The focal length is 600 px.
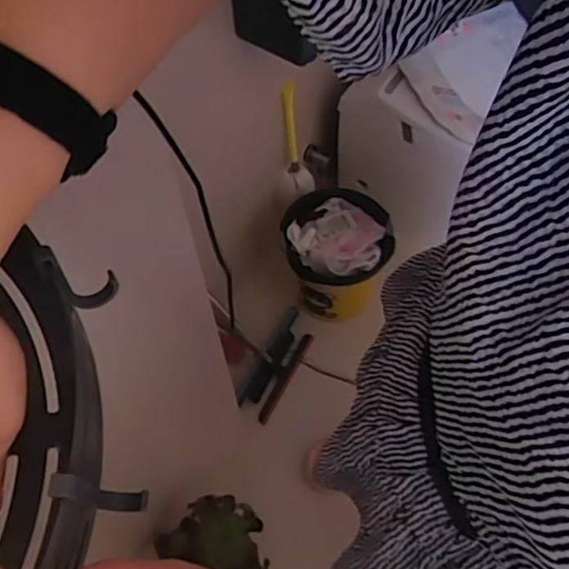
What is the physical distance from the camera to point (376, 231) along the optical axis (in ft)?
5.00

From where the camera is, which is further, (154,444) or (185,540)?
(154,444)

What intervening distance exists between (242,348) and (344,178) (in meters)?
0.58

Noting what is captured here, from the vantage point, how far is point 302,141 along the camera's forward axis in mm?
1624

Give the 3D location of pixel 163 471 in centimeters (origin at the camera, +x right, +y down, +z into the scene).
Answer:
(-27.4, 42.4, 135.7)

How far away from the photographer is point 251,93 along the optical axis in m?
1.45

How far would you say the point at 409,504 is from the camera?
0.49m

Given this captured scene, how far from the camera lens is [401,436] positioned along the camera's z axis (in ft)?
1.62

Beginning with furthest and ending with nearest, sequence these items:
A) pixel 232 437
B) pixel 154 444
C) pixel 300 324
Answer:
pixel 300 324 > pixel 232 437 > pixel 154 444

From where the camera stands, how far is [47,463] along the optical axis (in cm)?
32.0

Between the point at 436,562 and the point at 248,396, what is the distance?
1.07 meters

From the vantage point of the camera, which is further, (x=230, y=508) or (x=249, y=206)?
(x=249, y=206)

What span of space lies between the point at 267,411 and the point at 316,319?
11.50 inches

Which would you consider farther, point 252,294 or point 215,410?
point 252,294

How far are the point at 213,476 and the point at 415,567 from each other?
0.98 meters

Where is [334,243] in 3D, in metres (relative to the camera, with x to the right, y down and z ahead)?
(0.128, -0.105, 1.524)

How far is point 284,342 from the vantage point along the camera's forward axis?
1609 millimetres

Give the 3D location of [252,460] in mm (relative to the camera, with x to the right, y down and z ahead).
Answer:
(-80, 438, 1486)

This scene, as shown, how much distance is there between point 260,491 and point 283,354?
0.35 metres

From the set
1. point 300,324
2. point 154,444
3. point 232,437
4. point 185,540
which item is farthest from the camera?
point 300,324

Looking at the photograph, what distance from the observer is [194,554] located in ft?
3.47

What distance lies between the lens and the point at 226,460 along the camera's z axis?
145.8cm

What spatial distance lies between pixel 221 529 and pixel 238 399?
0.46m
